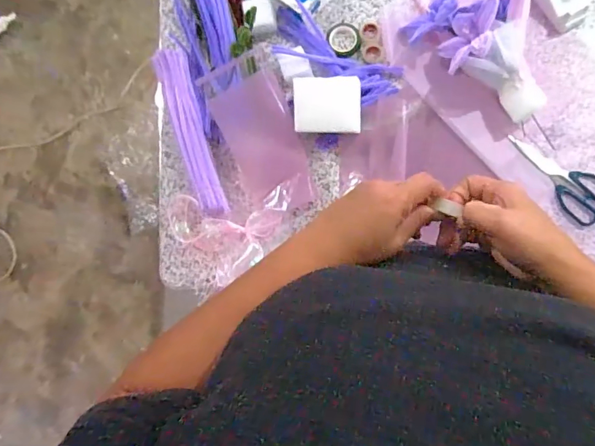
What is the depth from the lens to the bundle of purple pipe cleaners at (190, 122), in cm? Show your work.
Opposite edges: (166, 48), (217, 215)
Physical size parallel to the image plane ≈ 30.0 cm
Size in pixels = √((217 - 166)² + (215 - 48)²) = 175 px
Focal length ≈ 440 px
Depth = focal length · physical size / size in pixels = 440 · 30.0 / 175 = 75.4 cm
